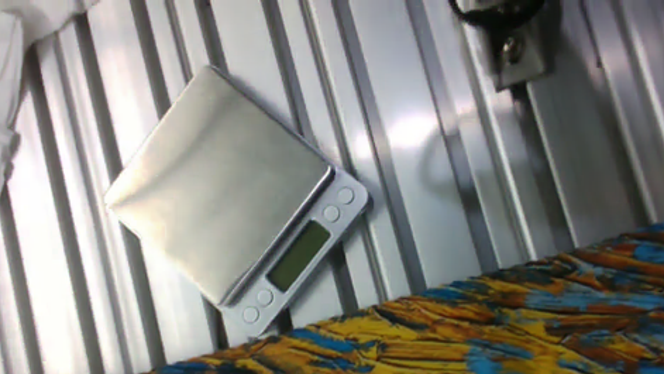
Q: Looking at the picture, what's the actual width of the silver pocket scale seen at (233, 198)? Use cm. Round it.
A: 12
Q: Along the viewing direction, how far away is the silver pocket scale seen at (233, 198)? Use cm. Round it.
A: 35
